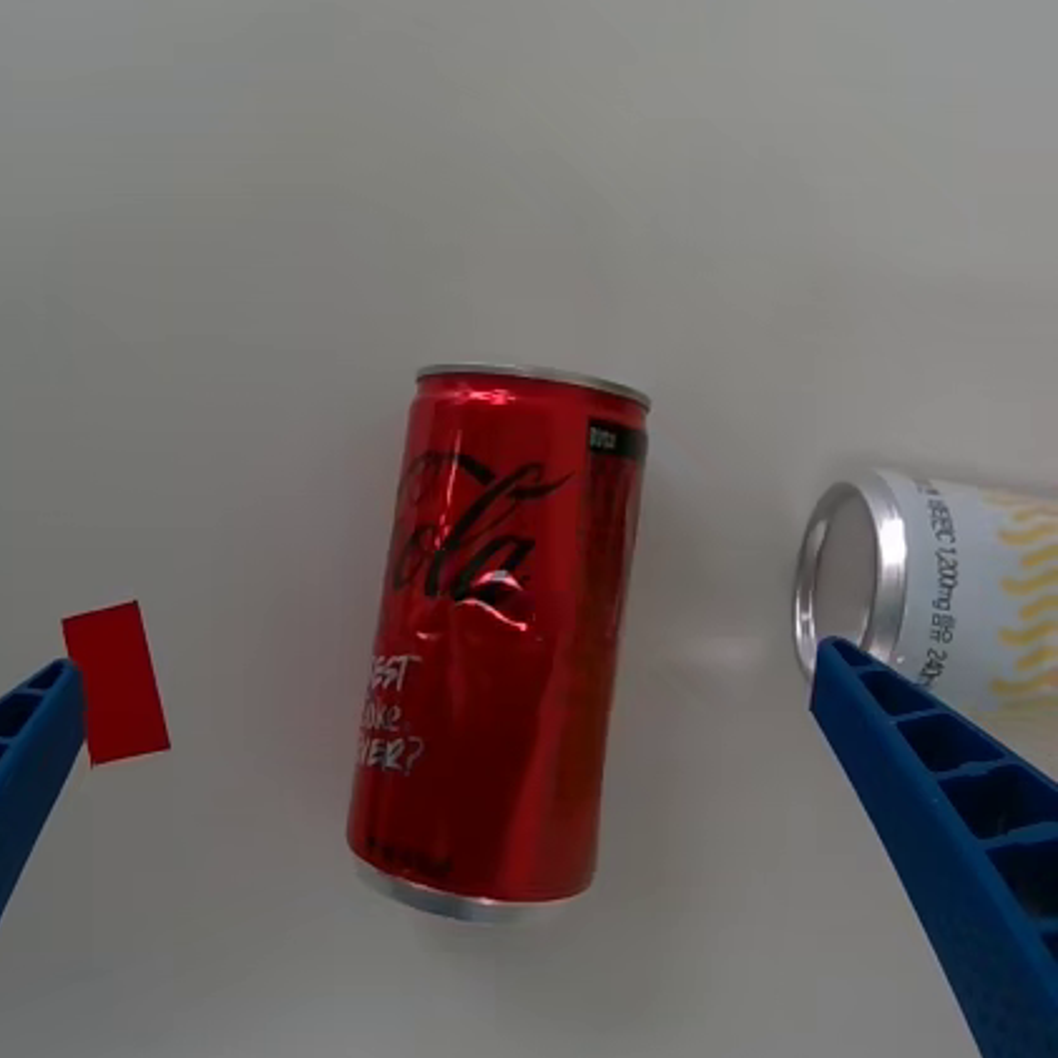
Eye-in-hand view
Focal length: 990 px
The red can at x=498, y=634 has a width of 4.9 centimeters.
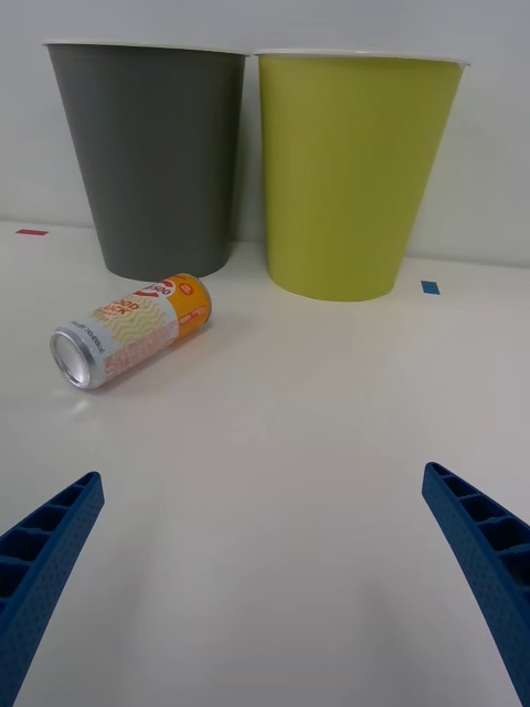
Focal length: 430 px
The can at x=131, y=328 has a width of 5.2 centimeters.
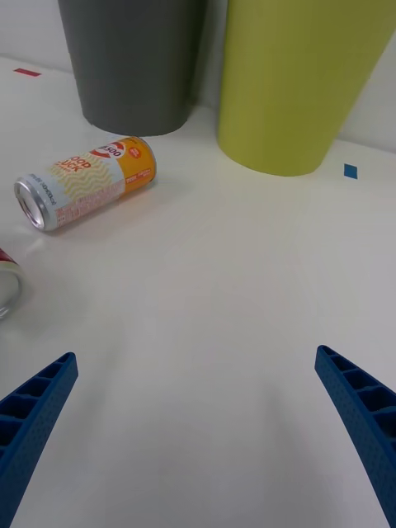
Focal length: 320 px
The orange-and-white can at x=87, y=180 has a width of 5.3 centimeters.
